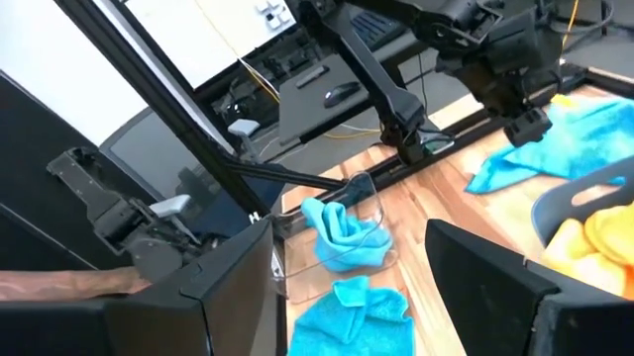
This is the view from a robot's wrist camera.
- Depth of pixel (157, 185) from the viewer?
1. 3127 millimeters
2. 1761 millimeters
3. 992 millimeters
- 2
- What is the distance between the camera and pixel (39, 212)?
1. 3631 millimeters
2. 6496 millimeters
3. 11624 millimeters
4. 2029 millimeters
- 4
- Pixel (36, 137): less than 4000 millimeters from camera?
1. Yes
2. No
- 1
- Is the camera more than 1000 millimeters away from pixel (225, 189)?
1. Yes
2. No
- 2
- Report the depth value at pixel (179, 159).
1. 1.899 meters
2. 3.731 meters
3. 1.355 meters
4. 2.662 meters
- 1
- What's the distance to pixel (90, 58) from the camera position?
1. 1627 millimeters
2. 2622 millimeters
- 2
